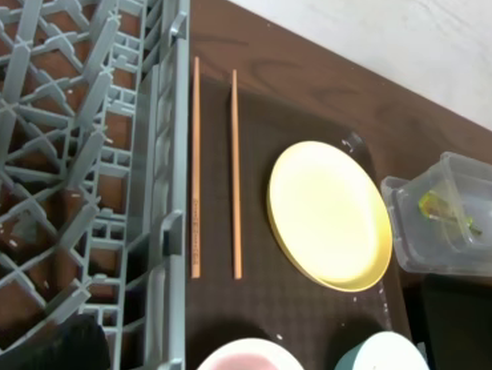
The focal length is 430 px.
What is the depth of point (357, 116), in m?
0.649
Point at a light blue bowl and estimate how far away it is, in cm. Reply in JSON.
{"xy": [386, 358], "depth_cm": 45.7}
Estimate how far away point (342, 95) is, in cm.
64.8
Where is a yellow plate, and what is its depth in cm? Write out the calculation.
Location: (330, 222)
Endpoints: (292, 146), (364, 288)
Size in the image = √((364 - 292)² + (288 - 146)²) = 159 px
Physical size ≈ 18.4 cm
Depth = focal length × physical size / size in the image = 430 × 18.4 / 159 = 49.8 cm
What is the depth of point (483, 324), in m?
0.620
